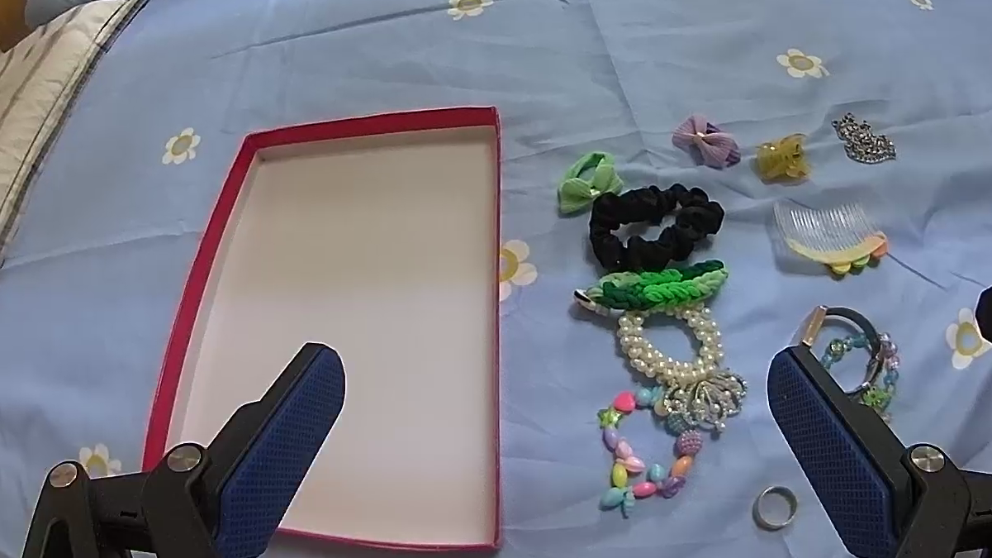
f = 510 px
- Taking the purple bow at x=719, y=150 as the fixed target, in which direction, right or left, must the red-rimmed box at x=353, y=236 travel within the frame?
- Right
- Down or up: in the picture, where is the purple bow at x=719, y=150 compared with the red-rimmed box at x=353, y=236?
- Up
- Which direction, right or left, gets the black scrunchie at x=637, y=207 over to the red-rimmed box at x=353, y=236?
- Left
